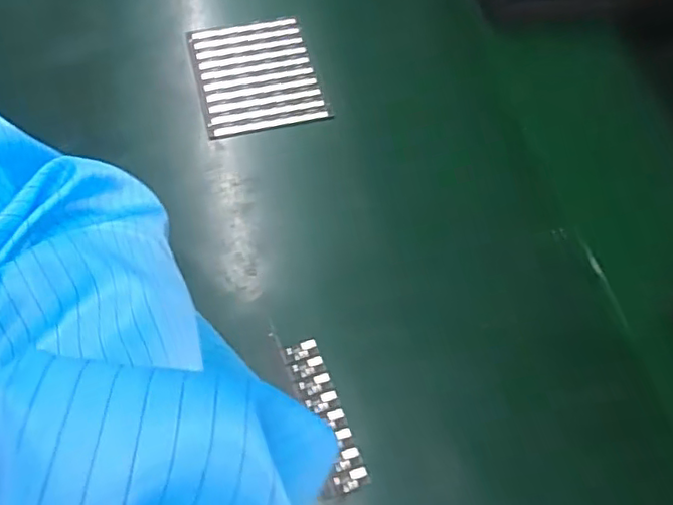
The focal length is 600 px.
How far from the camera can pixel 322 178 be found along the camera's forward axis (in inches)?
20.36

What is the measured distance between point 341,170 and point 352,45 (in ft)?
0.355

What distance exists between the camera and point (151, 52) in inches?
16.60

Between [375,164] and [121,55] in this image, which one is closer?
[121,55]

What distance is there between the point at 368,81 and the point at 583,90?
16.3cm

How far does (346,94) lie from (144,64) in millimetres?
171

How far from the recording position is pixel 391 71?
497mm

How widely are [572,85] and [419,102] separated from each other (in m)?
0.114

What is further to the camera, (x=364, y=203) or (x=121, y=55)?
(x=364, y=203)

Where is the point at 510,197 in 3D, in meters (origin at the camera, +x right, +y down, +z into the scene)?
(0.136, -0.046, 0.513)

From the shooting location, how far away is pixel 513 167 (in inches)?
20.05

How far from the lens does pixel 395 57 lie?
498 millimetres

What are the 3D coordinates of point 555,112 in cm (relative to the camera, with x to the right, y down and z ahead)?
(16.7, -11.2, 49.8)

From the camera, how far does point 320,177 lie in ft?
1.693

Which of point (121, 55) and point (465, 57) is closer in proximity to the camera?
point (121, 55)

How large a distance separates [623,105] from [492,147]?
0.099 meters

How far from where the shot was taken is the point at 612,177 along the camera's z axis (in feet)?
1.663

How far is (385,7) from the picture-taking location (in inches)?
20.07

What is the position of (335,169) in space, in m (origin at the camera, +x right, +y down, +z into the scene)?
(-0.003, -0.072, 0.515)

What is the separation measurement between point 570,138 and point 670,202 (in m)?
0.085

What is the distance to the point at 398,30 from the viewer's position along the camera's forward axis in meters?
0.502
